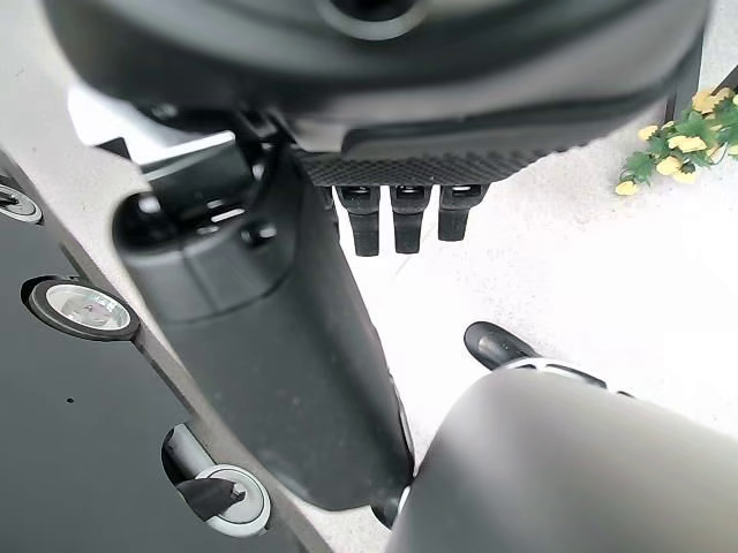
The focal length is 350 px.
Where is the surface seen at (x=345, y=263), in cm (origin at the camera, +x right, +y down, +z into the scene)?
(-0.5, -0.6, 7.7)

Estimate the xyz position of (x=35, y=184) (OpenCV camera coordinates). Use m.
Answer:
(-0.896, -0.291, 0.924)

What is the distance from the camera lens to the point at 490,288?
557mm

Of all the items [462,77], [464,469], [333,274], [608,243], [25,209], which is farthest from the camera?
[25,209]

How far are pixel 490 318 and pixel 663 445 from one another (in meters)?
0.493

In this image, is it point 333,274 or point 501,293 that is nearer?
point 333,274

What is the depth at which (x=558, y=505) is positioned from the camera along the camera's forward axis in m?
0.089

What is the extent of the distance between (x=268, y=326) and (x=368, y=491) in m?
0.061

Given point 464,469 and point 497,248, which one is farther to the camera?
point 497,248

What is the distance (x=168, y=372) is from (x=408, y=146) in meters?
0.756

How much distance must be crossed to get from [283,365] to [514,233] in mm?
563

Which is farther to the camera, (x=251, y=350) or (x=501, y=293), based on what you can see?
(x=501, y=293)

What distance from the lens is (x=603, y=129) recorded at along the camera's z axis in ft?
0.190

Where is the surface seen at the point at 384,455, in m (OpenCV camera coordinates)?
(0.005, 0.043, 0.091)

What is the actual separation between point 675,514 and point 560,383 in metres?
0.039

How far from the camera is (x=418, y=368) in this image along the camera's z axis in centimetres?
57.3

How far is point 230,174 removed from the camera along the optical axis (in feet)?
0.181

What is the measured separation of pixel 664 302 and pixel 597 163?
0.753 feet

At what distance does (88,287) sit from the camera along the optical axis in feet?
2.547

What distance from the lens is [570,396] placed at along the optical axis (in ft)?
0.305

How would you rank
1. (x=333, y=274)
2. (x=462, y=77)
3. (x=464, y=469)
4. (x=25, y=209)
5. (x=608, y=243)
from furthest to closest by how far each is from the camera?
1. (x=25, y=209)
2. (x=608, y=243)
3. (x=464, y=469)
4. (x=333, y=274)
5. (x=462, y=77)

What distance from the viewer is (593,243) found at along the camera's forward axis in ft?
1.711

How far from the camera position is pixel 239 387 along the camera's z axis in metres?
0.067
